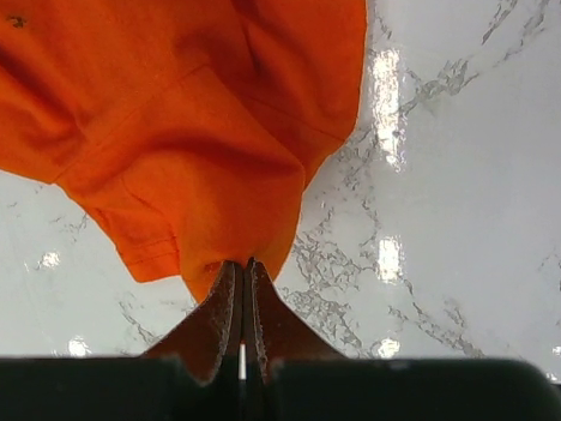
| depth to the surface at column 56, row 214 (cm) | 24.3 |
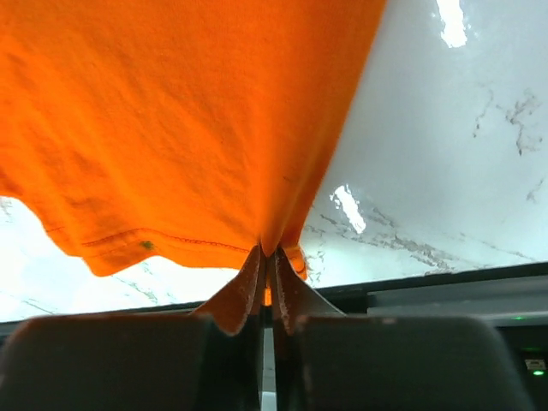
| depth to the surface at column 457, row 242 (cm) | 12.9 |
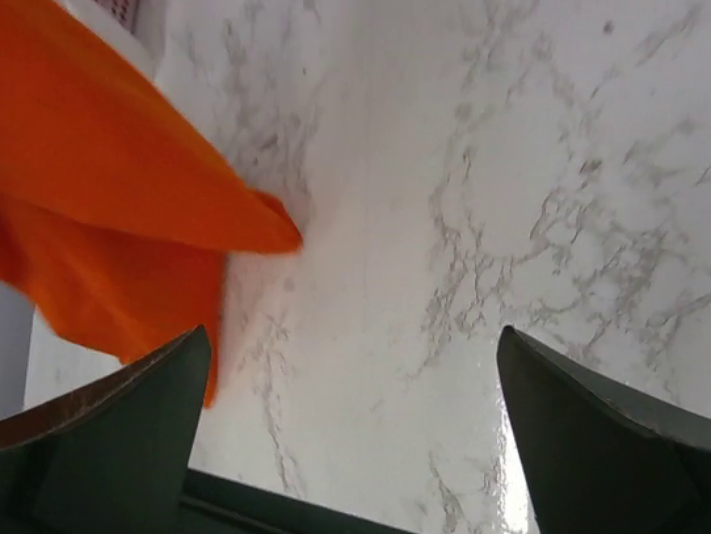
| depth to the surface at column 297, row 529 (cm) | 39.4 |
